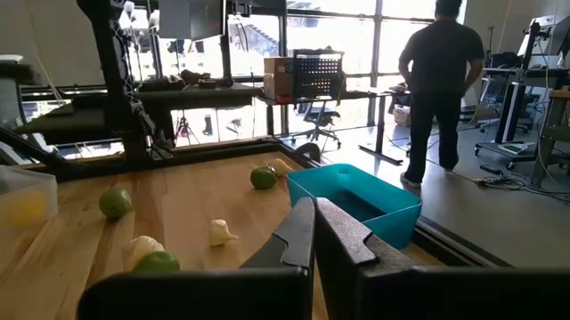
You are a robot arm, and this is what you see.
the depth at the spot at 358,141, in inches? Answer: Roughly 152.3 inches.
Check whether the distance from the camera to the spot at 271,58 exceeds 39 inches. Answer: yes
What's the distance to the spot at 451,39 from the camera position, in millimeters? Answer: It's about 2164 millimeters away.
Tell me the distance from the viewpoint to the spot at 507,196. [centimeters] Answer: I'd say 240.2 centimeters.
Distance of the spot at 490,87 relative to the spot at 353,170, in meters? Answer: It's about 5.161 meters.
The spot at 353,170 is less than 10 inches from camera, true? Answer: no
